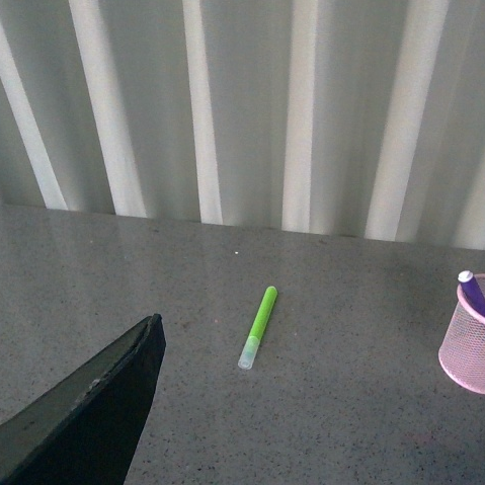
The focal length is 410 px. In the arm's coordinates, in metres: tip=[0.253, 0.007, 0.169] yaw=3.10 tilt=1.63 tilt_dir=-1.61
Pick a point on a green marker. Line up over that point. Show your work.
Green marker: pixel (249, 352)
Going straight down, the gripper lands: below the image
Offset right in the image ≈ -0.042 m
Offset up in the image ≈ 0.268 m
Image right, in the arm's axes = (cos(yaw), sin(yaw)) = (cos(3.10), sin(3.10)) = (-0.999, 0.042)
Image up, in the arm's axes = (-sin(yaw), cos(yaw)) = (-0.042, -0.999)
Move = offset right × image right + offset up × image up = -0.042 × (-0.999, 0.042) + 0.268 × (-0.042, -0.999) = (0.031, -0.269) m
New position = tip + move = (0.253, 0.007) + (0.031, -0.269) = (0.284, -0.262) m
Distance to move = √(0.031² + (-0.269)²) = 0.271 m
Lined up before moving (within 0.02 m)? 0.271 ≥ 0.02, so no
